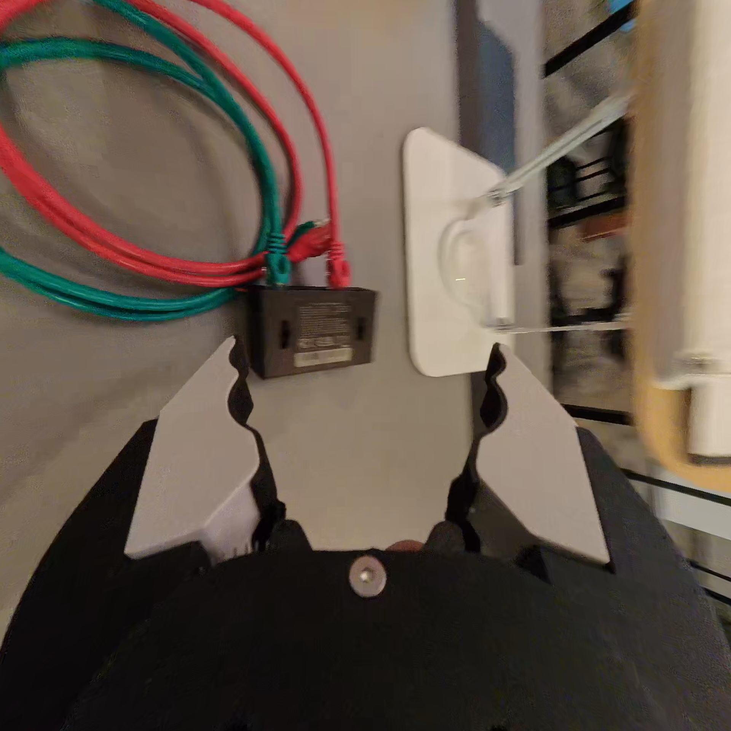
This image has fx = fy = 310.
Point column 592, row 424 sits 2466 mm from the camera.
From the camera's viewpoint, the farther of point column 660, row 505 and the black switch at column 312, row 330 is point column 660, row 505.
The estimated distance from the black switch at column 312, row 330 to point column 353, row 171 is 143 mm.
